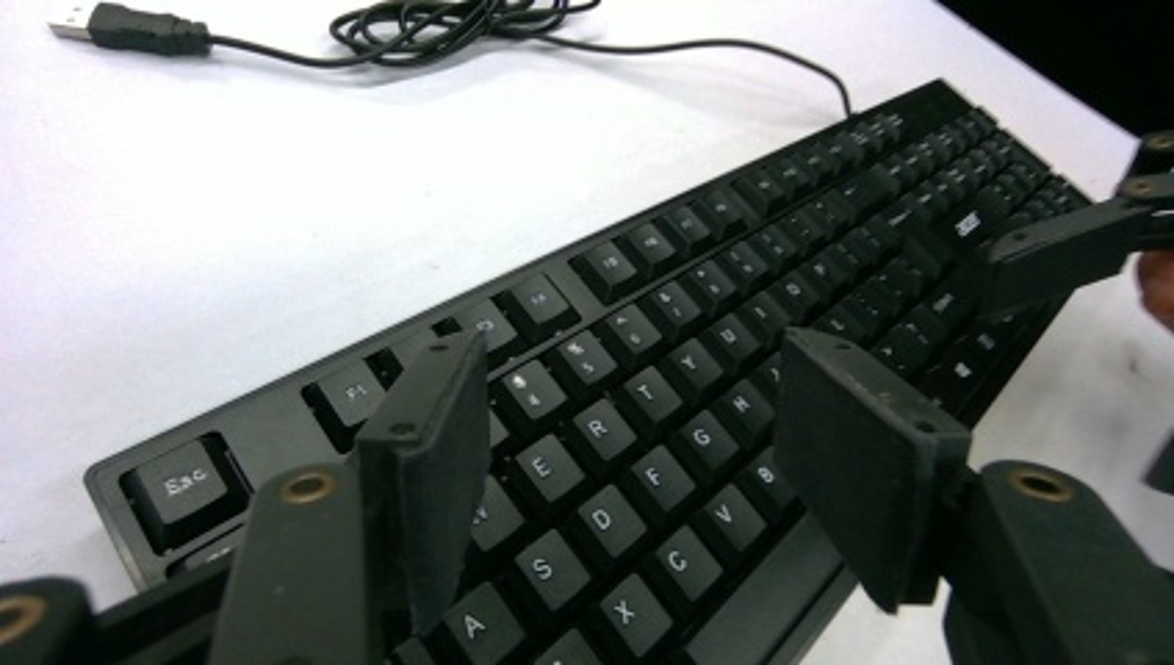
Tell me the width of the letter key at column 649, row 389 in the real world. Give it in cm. Approx. 1.5 centimetres
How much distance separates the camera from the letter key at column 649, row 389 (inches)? Approx. 6.6 inches
